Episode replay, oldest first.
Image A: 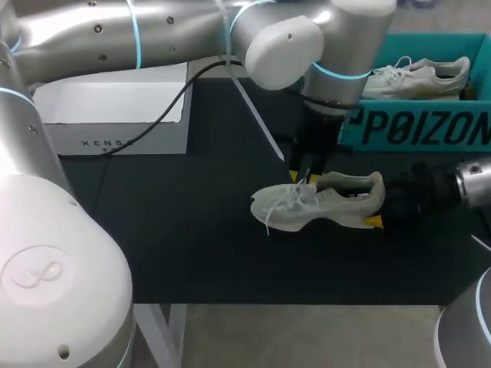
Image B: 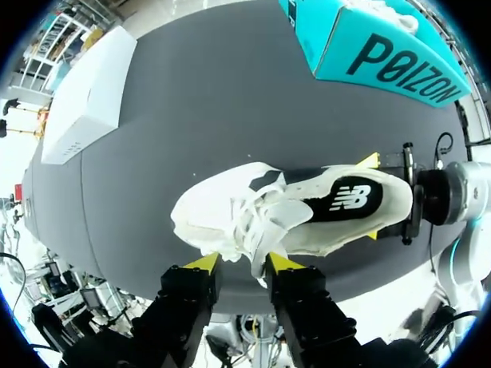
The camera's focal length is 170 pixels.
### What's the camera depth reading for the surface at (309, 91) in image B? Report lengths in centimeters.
It's 22.5cm away.

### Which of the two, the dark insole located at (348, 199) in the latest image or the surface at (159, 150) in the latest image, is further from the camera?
That's the surface at (159, 150) in the latest image.

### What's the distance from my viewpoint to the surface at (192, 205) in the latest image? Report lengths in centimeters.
I'd say 19.1cm.

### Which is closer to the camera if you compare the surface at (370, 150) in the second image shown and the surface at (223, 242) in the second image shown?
The surface at (223, 242) in the second image shown is nearer.

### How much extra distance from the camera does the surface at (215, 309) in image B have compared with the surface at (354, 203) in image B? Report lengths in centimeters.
by 7.0cm

